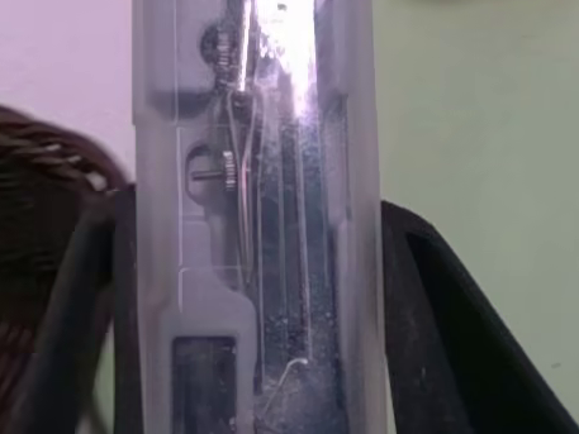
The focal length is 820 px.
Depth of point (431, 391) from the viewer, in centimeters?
approximately 12.3 cm
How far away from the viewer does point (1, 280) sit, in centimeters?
approximately 34.0 cm
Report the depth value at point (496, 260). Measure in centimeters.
approximately 32.8 cm
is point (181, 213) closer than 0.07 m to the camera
nope
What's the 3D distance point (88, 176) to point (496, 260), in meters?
approximately 0.162 m
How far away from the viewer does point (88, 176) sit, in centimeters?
approximately 26.0 cm
